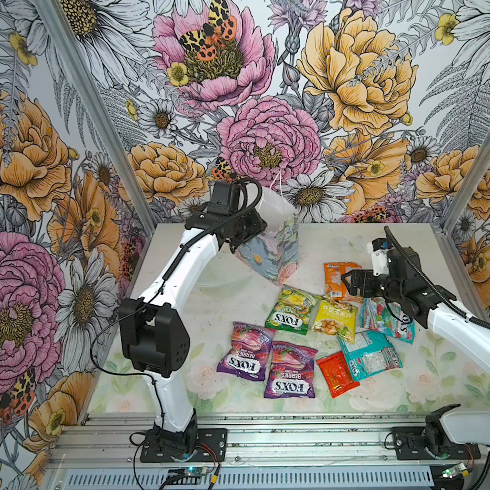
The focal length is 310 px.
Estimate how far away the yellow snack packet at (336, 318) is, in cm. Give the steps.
Actual span ≈ 12.3 cm
Edge pixels: (317, 311), (355, 325)
Span in the image = √((355 - 317)² + (325 - 311)²) = 40 px
Depth = focal length · actual span / span in the image = 310 · 12.3 / 40 = 95.3 cm
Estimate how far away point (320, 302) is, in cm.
97.4
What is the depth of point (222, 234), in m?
0.635
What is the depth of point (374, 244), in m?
0.778
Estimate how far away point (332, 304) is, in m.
0.964
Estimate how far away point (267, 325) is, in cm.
95.8
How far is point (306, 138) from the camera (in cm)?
99.7
